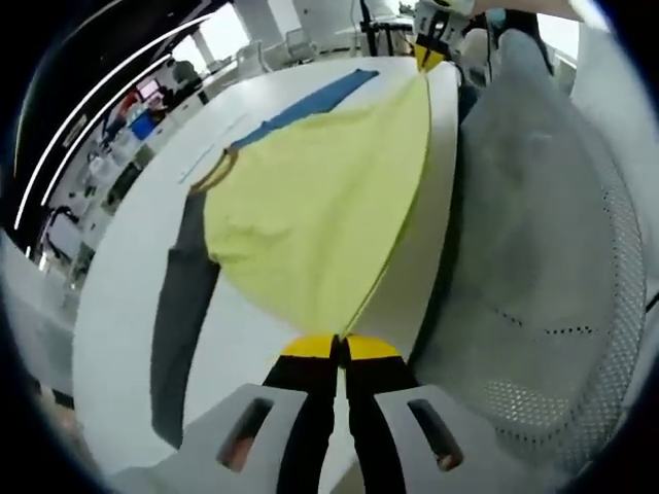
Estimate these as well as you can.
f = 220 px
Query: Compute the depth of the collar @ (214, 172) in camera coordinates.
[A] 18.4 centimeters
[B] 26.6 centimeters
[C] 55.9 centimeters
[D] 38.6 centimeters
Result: [D]
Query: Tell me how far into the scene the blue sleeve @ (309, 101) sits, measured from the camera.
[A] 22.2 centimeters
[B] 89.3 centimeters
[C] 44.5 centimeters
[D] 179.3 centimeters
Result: [C]
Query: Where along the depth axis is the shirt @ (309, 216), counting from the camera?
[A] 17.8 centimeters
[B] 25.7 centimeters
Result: [B]
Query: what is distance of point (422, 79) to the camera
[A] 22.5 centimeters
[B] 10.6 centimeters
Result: [A]
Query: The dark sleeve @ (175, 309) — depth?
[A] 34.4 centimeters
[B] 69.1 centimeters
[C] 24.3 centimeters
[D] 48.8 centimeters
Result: [C]
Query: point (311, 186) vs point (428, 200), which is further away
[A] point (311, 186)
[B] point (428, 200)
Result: [A]
